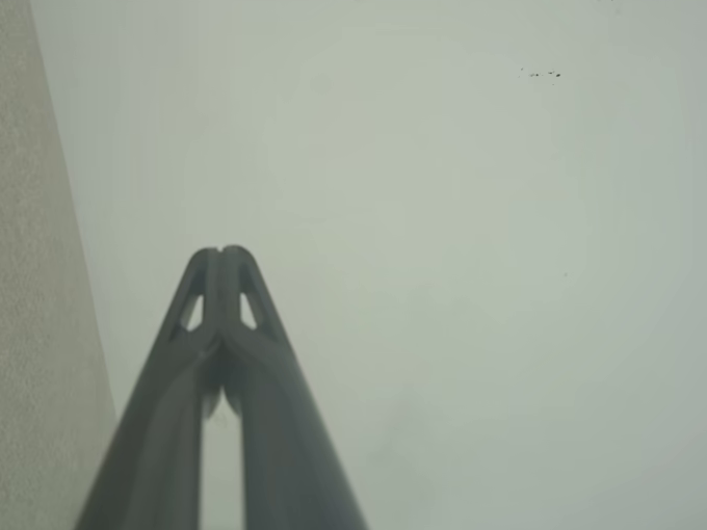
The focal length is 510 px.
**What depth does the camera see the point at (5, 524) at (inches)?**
Looks like 10.7 inches.

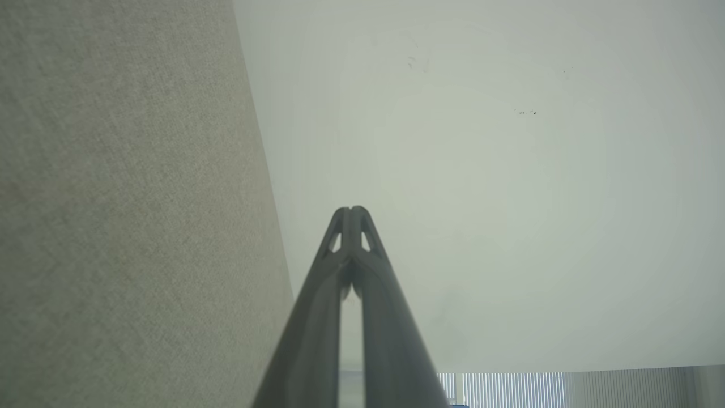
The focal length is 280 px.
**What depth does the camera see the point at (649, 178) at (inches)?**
Looks like 24.2 inches.

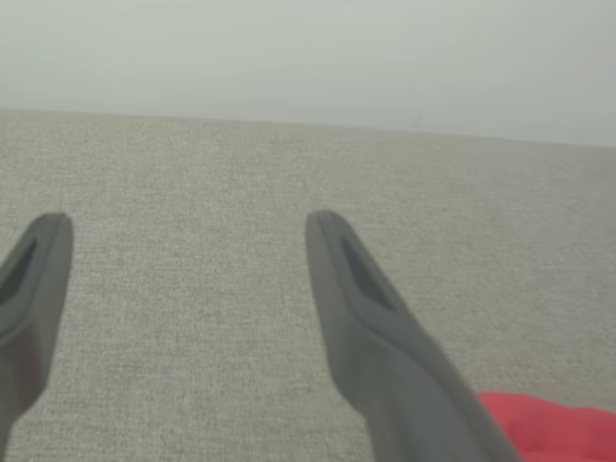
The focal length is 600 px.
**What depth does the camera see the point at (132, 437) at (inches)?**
Looks like 8.8 inches.

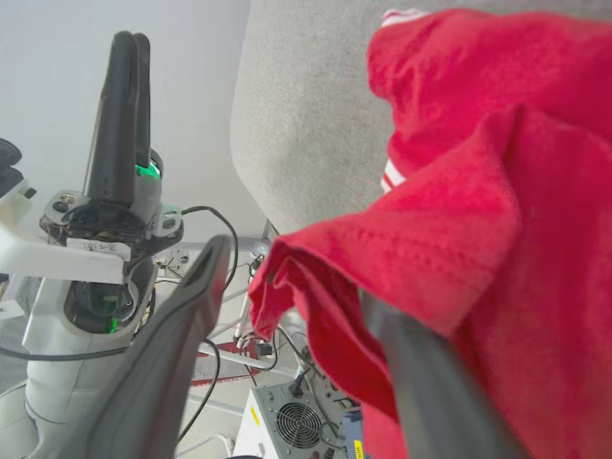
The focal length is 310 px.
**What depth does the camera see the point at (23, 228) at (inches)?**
Looks like 6.5 inches.

